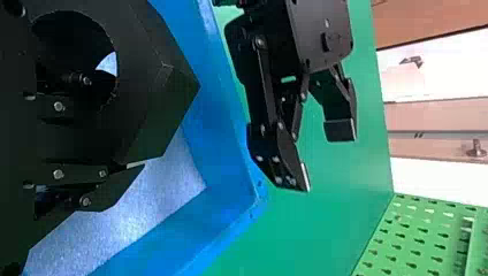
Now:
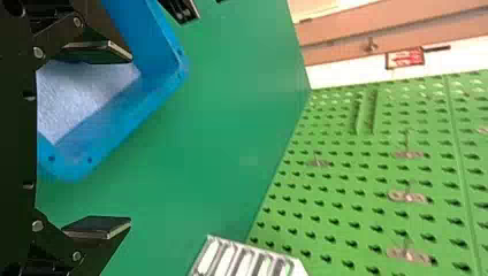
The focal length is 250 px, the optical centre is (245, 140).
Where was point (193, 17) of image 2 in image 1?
[300, 190]
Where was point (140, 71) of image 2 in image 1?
[205, 184]
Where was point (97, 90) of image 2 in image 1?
[147, 210]
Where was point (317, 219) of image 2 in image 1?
out of view
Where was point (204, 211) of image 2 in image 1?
out of view
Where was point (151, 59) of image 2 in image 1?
[222, 179]
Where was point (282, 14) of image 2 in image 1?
[375, 109]
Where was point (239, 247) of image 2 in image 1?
out of view
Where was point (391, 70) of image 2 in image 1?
out of view
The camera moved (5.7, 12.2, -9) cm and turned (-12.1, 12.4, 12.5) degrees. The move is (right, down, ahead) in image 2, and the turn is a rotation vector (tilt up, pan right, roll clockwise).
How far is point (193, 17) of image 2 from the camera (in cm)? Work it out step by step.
In image 1: (300, 190)
Lens distortion: small
With the camera's turn undone = (300, 190) rotated by (12.1, -12.4, -12.5) degrees = (248, 129)
Parallax in y = 129 - 17 = 112 px
Pixels from centre = 129 - 140 = -11 px
Depth = (focal length * move down - pixels from centre * move ahead) / parallax = (250 * 12.2 - (-11) * (-9)) / 112 = (3050 - 99) / 112 = 2951 / 112 = 26.3 cm
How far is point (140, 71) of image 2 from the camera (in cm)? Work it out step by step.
In image 1: (205, 184)
Lens distortion: small
With the camera's turn undone = (205, 184) rotated by (12.1, -12.4, -12.5) degrees = (153, 146)
Parallax in y = 146 - 71 = 75 px
Pixels from centre = 146 - 140 = 6 px
Depth = (focal length * move down - pixels from centre * move ahead) / parallax = (250 * 12.2 - 6 * (-9)) / 75 = (3050 - (-54)) / 75 = 3104 / 75 = 41.4 cm
